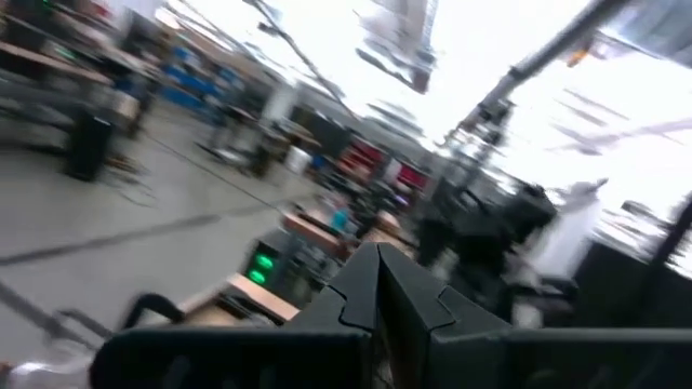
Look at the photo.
- Euclidean distance the surface at (537, 146) to the surface at (39, 348) (centimetres): 496
- Euclidean distance the surface at (109, 147) to the surface at (110, 54) (centimetres): 117
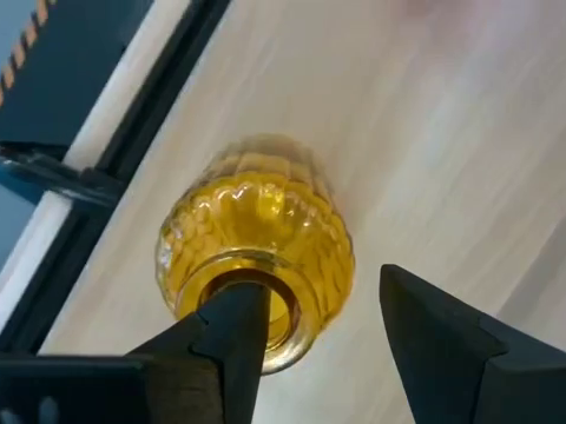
- Euclidean distance the surface at (311, 19) to the surface at (344, 123) (centimetres): 5
- Euclidean distance the surface at (395, 298) to the surface at (406, 67) (centimetres): 13
